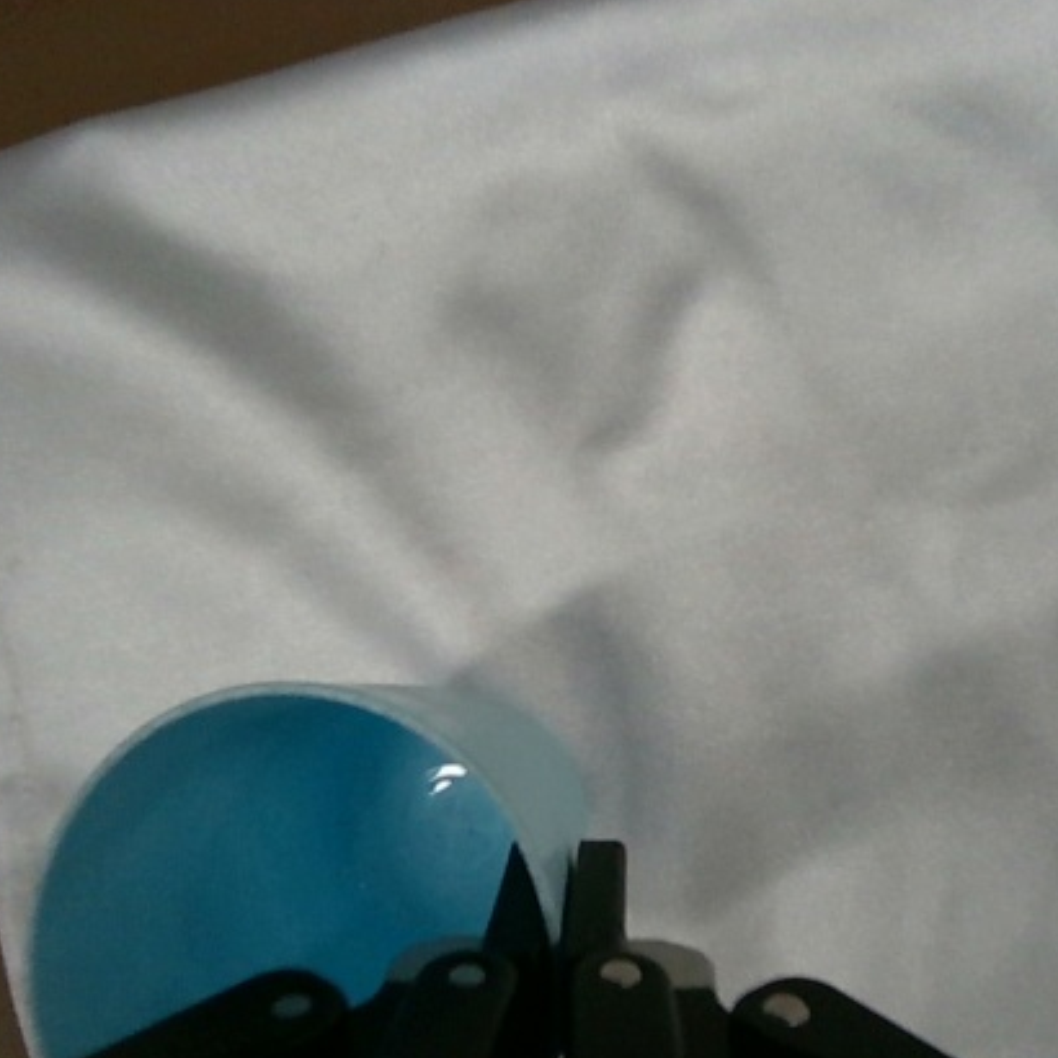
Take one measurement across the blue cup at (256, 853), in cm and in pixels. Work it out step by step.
Physical size ≈ 10.5 cm
Edges: (39, 900), (579, 785)
Size in the image = sqrt((579 - 39)^2 + (900 - 785)^2) = 552 px
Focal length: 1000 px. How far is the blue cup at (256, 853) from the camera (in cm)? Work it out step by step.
Depth = focal length * physical size / size in the image = 1000 * 10.5 / 552 = 19.0 cm
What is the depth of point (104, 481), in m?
0.239
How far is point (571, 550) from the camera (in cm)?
23.5
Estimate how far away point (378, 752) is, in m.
0.216
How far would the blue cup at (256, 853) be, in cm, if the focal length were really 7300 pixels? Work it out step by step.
Depth = focal length * physical size / size in the image = 7300 * 10.5 / 552 = 138.9 cm
